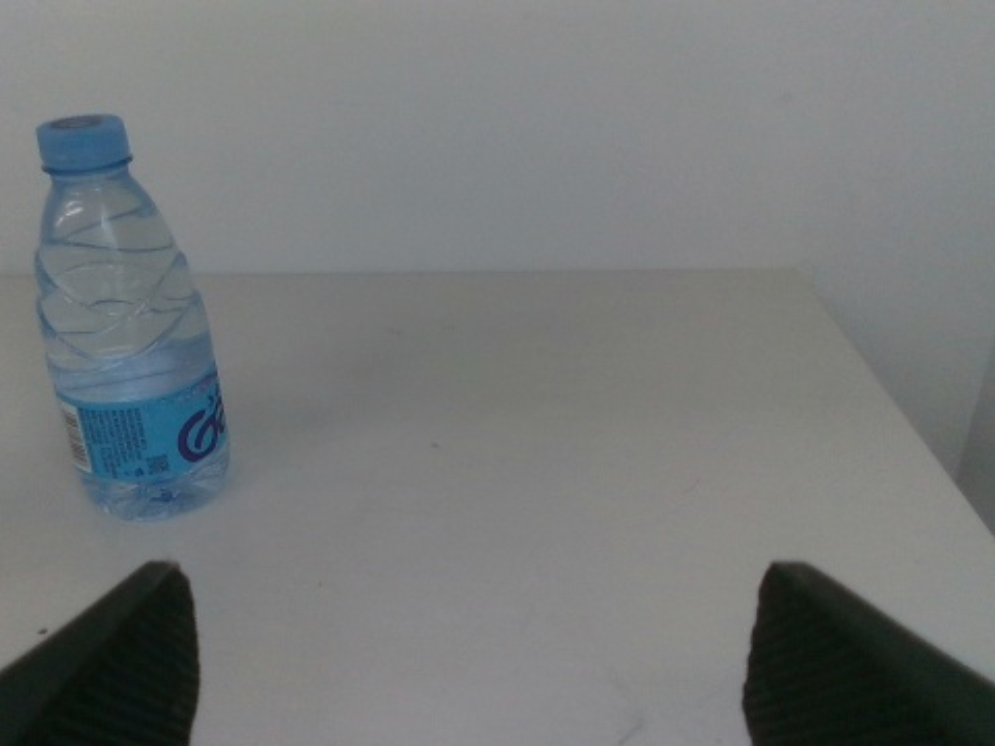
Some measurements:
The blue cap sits 337 millimeters from the camera.
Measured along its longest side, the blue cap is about 30 millimeters.
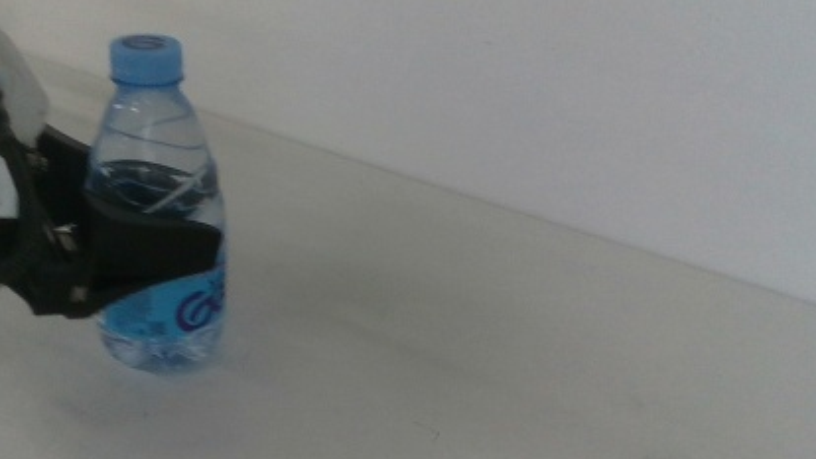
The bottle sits 395 millimeters from the camera.
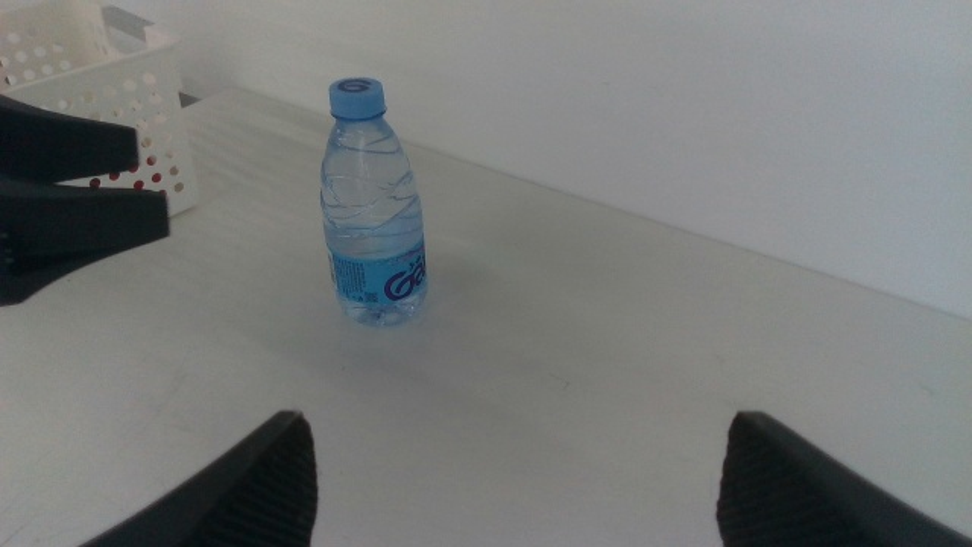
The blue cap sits 388 millimeters from the camera.
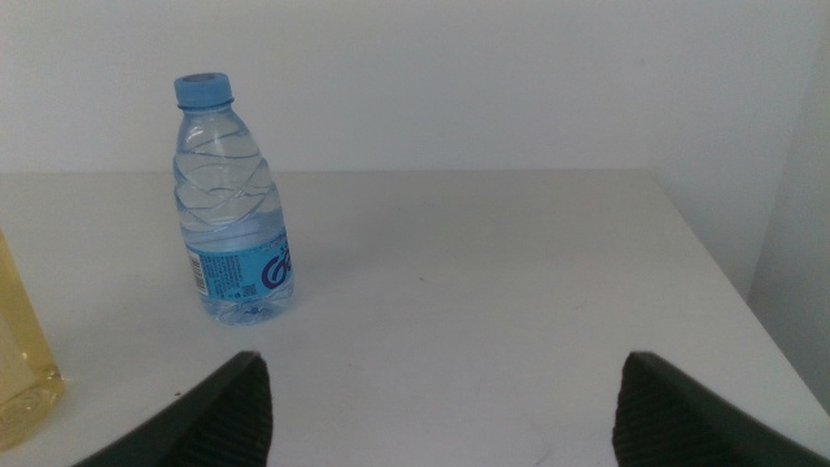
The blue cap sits 339 millimeters from the camera.
